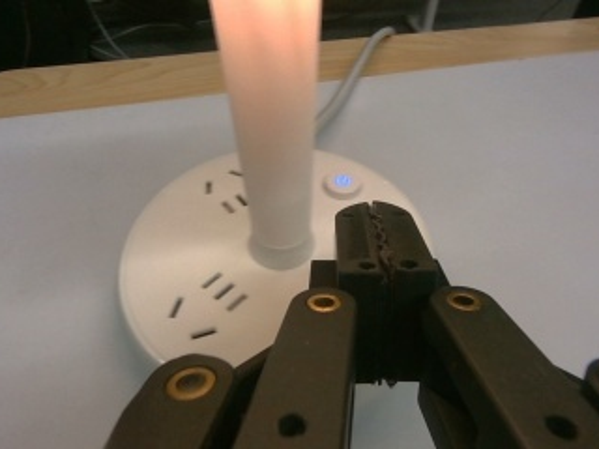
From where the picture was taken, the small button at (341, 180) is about 169 mm away.
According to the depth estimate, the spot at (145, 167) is 220 mm from the camera.
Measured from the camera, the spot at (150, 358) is 126 mm away.
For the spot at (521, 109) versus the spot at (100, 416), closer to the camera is the spot at (100, 416).
